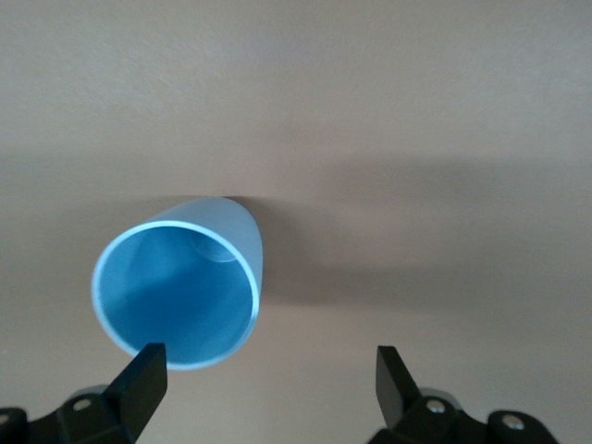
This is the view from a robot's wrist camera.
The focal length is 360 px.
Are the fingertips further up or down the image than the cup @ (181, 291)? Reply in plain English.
The fingertips are further down in the image.
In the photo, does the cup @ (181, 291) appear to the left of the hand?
Yes.
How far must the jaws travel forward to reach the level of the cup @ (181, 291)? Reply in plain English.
Ignoring sideways offset, the cup @ (181, 291) is ahead of the fingertips along the gripper's pointing direction by 71 millimetres.
